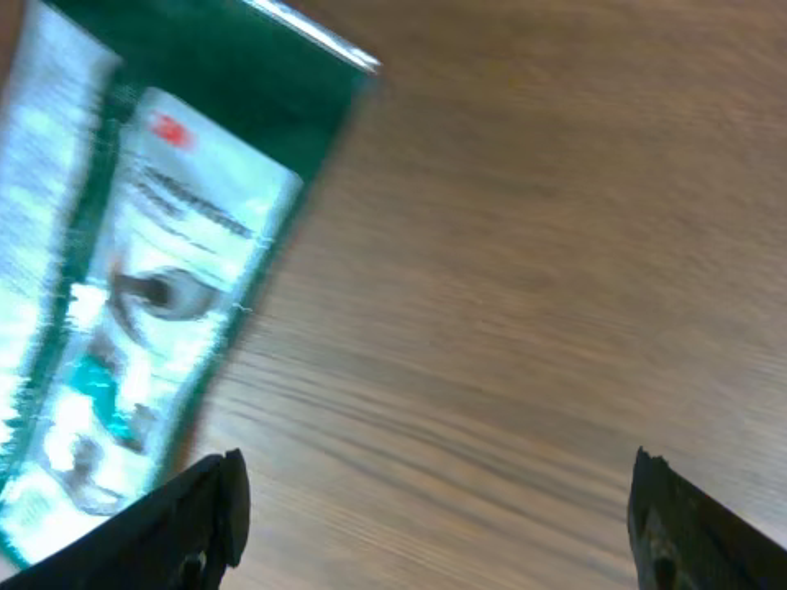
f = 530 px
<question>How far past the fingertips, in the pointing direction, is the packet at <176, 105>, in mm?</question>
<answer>132 millimetres in the pointing direction.</answer>
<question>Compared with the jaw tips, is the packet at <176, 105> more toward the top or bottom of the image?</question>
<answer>The packet at <176, 105> is nearer the top of the image than the jaw tips.</answer>
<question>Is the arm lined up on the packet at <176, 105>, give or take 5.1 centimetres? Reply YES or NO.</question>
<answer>NO</answer>
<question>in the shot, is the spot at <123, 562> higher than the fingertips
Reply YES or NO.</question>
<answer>NO.</answer>
